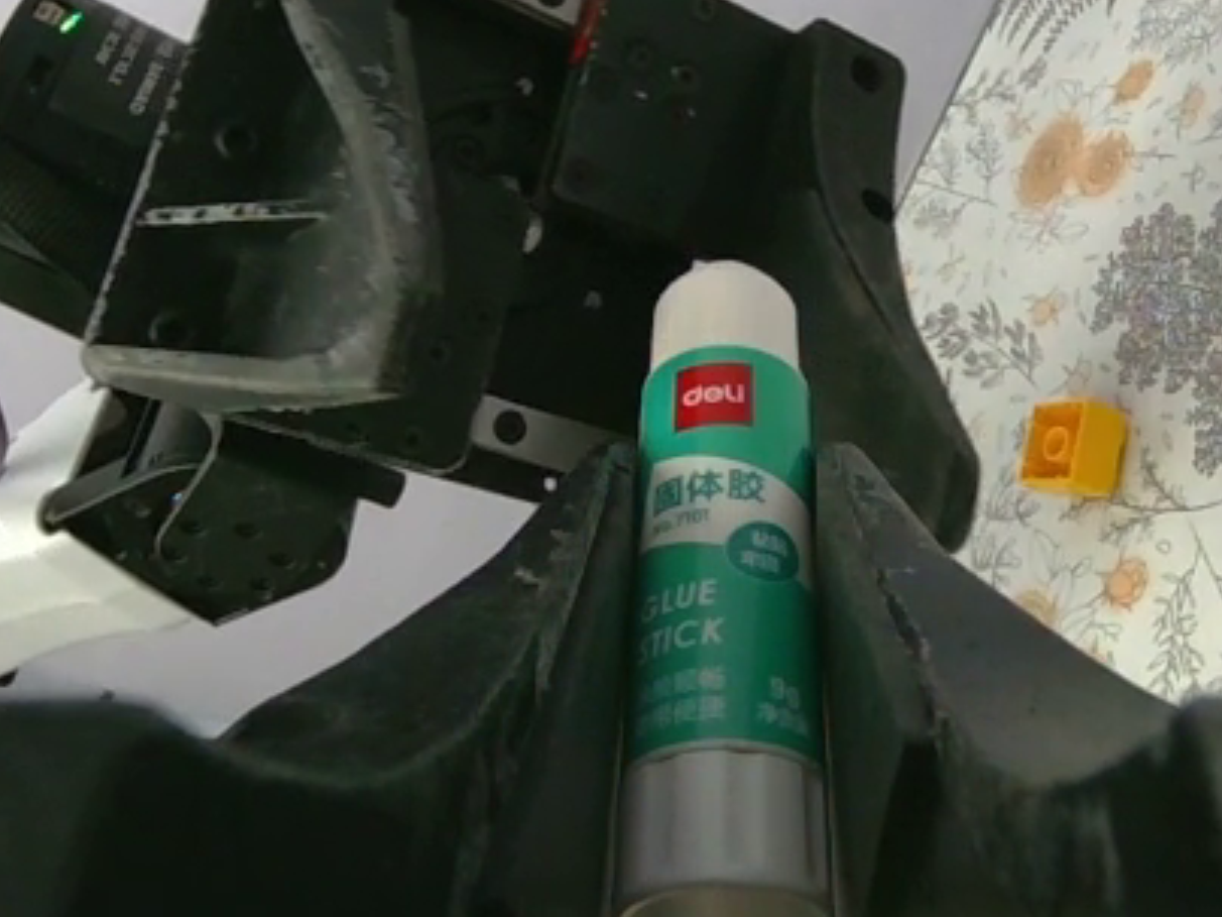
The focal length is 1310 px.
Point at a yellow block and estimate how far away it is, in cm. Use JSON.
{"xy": [1069, 449], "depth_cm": 48.0}
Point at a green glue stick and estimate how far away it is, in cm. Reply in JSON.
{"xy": [727, 570], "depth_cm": 12.6}
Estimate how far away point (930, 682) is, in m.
0.08
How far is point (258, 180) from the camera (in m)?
0.20
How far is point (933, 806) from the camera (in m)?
0.06
